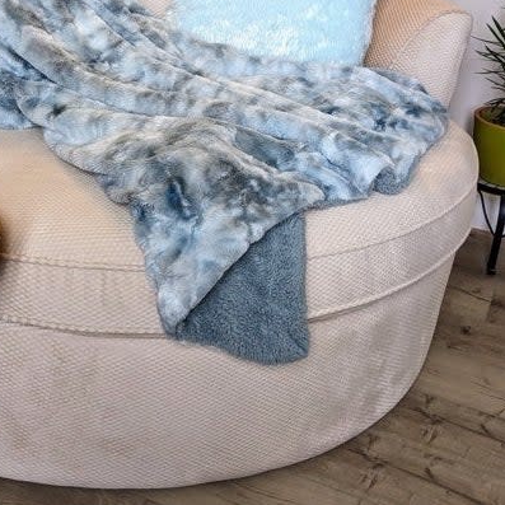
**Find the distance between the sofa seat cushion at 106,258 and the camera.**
93.2in

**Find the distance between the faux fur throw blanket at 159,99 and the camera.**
108.1in

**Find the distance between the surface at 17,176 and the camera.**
99.5in

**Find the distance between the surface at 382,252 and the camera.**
98.9in

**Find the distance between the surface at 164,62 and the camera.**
113.9in

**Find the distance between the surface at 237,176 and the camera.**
96.5in

